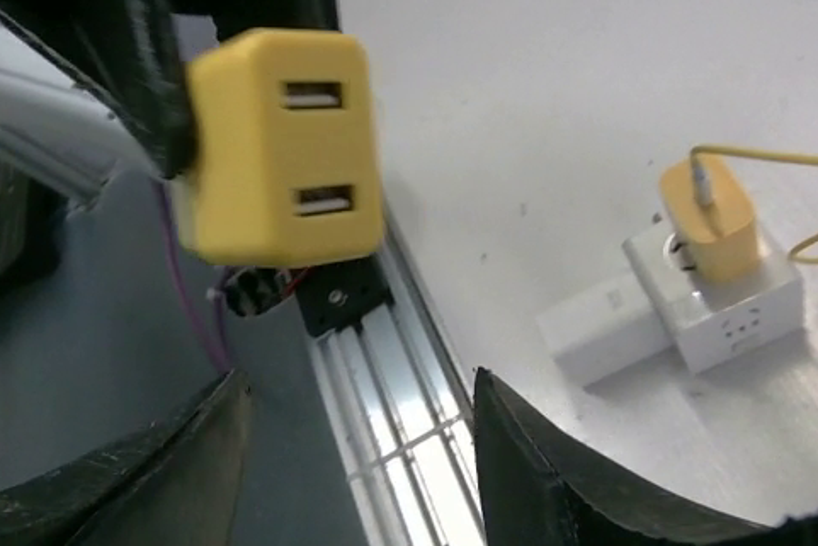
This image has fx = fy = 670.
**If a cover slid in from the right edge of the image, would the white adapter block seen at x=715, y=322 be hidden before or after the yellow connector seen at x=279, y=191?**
Before.

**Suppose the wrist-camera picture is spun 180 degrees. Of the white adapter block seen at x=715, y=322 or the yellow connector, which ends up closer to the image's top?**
The white adapter block.

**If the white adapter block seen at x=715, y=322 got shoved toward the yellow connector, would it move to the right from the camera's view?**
No.

